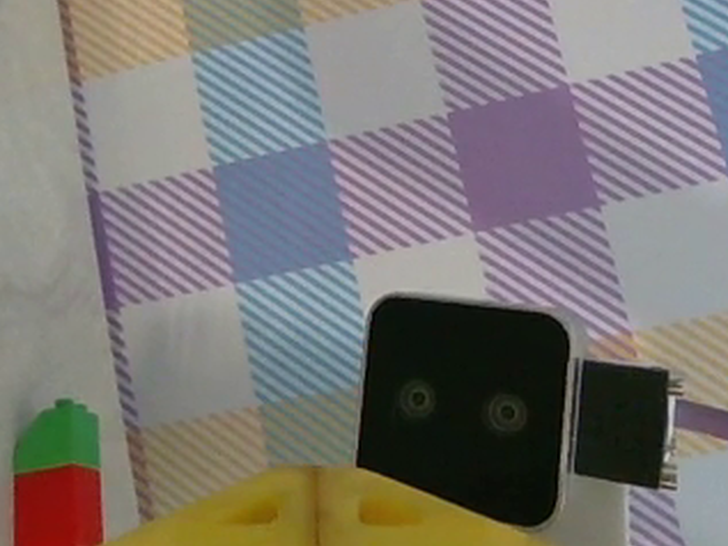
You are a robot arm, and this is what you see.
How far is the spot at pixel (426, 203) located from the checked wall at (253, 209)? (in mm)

Roughly 126 millimetres.

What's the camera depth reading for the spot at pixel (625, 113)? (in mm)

About 633 millimetres.

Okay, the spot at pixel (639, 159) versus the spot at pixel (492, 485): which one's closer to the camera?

Looks like the spot at pixel (492, 485).

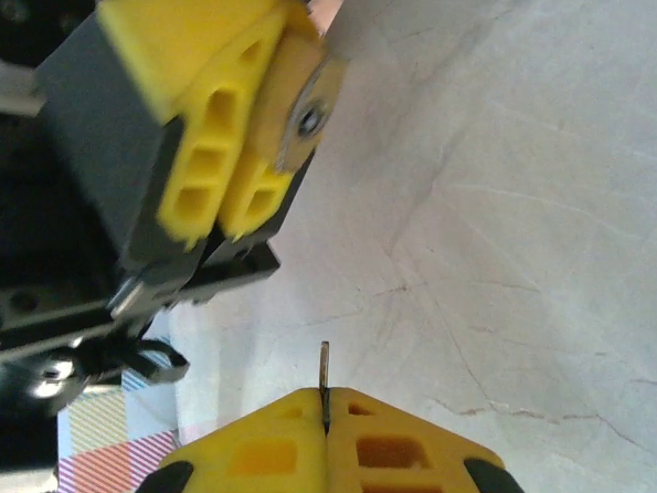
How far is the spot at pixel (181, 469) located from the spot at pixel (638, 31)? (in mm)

Roughly 132 millimetres.

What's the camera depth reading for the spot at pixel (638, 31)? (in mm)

About 103 millimetres.

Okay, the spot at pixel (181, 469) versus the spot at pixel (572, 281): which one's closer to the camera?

Looks like the spot at pixel (181, 469).

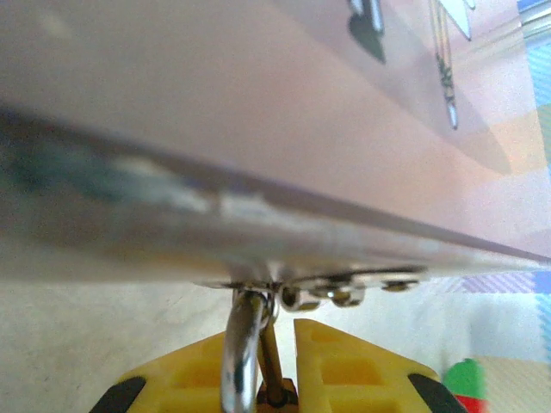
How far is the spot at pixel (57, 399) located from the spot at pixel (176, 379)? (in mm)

Roughly 49 millimetres.

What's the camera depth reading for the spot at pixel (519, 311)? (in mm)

About 467 millimetres.

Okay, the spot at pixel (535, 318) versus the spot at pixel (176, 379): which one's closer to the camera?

Looks like the spot at pixel (176, 379).

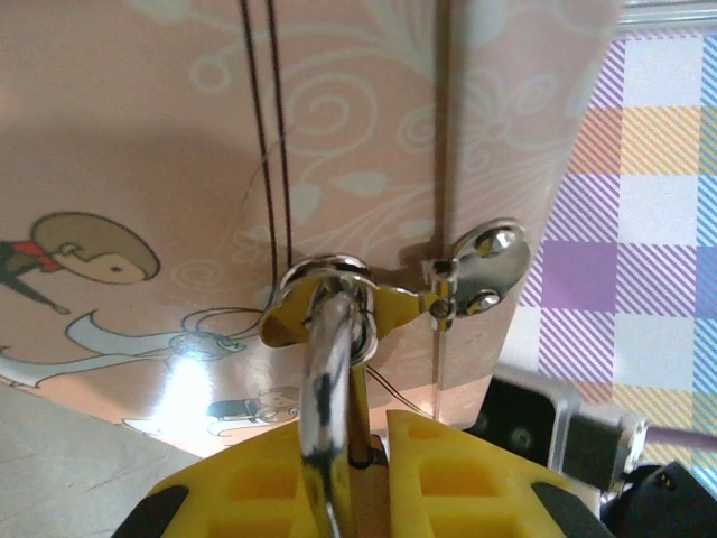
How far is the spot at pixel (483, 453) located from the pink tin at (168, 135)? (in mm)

Roughly 65 millimetres.

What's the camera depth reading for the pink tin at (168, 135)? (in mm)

About 45 millimetres.

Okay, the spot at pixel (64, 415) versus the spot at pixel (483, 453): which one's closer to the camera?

Looks like the spot at pixel (483, 453).

